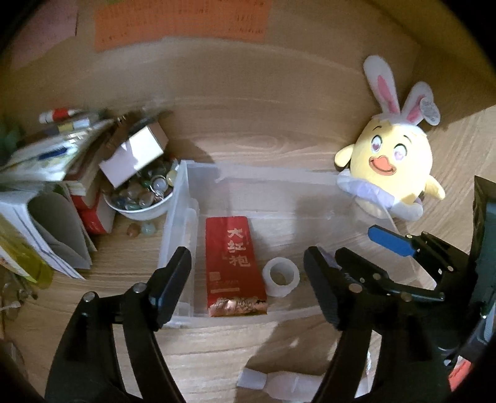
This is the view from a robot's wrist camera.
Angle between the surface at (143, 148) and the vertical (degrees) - 18 degrees
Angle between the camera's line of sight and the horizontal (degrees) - 47 degrees
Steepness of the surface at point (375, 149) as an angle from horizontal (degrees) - 76 degrees
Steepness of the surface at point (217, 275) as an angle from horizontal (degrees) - 21 degrees
